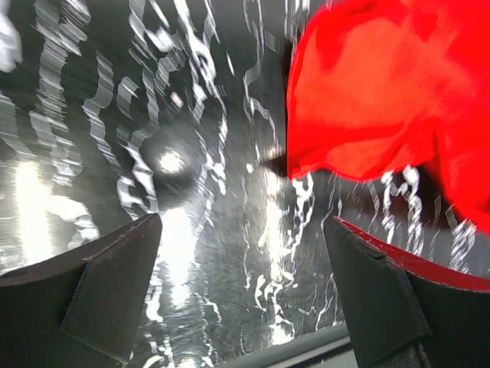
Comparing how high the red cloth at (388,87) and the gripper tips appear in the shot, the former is higher.
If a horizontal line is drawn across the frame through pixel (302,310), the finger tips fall above it.
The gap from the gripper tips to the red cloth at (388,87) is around 27.1 cm.
